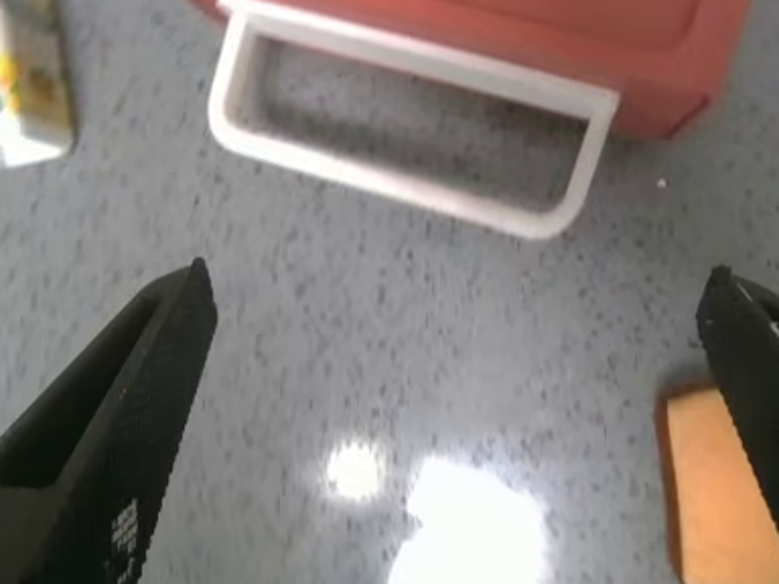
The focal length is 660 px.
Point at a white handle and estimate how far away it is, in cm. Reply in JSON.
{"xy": [268, 19], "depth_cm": 24.2}
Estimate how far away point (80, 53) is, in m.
0.313
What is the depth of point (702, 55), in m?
0.193
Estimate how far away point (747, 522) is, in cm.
25.4
